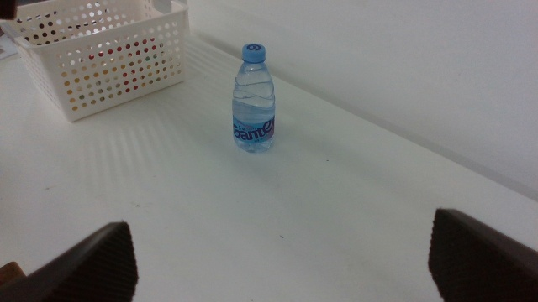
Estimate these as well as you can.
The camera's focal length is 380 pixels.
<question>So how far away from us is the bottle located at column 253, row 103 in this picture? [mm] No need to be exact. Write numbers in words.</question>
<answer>Five hundred forty-six millimetres</answer>
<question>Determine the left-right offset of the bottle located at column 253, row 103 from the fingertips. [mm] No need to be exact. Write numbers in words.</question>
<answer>Left twenty-nine millimetres</answer>
